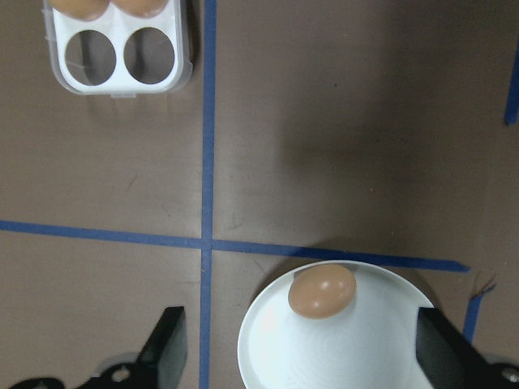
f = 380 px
Q: Length of the straight line joining the egg tray at <119, 54> and the round white plate at <361, 348>? Use centimetres.
A: They're about 32 cm apart.
Q: In the real world, how wide is the brown egg at <321, 292>? Use centimetres.
A: About 5 cm across.
Q: Tell me the distance from the viewpoint to the egg tray at <119, 54>. Use centimetres.
A: 28 cm.
Q: Find the distance between the round white plate at <361, 348> and the camera. Use centimetres.
A: Estimated at 34 cm.
